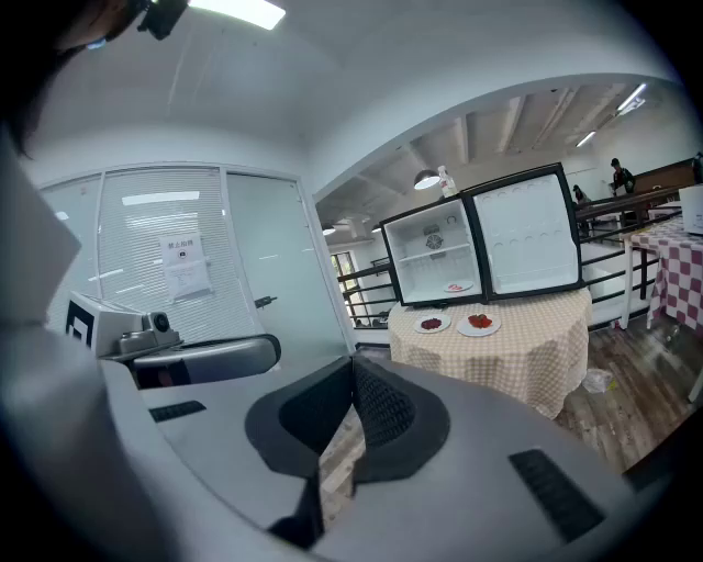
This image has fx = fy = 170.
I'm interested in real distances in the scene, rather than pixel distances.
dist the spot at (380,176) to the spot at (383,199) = 1.9 ft.
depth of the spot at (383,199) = 12.9 ft.
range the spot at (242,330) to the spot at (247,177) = 5.1 ft.
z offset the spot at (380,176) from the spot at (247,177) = 7.5 ft.
